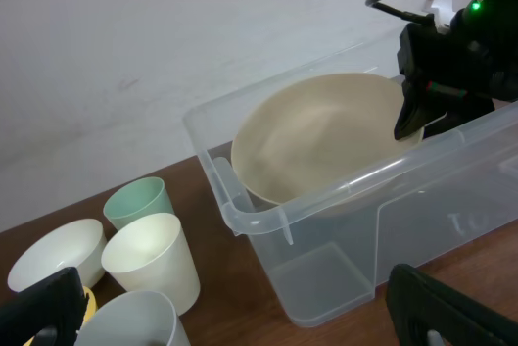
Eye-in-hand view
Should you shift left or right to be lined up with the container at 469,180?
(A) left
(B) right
B
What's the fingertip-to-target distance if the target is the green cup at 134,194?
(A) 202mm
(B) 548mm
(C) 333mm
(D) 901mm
C
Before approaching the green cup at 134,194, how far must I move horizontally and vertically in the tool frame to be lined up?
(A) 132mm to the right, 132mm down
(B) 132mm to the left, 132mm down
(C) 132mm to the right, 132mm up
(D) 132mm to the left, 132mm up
B
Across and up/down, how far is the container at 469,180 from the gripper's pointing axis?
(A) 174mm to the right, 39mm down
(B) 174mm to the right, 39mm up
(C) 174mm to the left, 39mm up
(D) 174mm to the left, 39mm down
A
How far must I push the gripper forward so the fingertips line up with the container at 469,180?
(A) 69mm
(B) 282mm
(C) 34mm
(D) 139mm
D
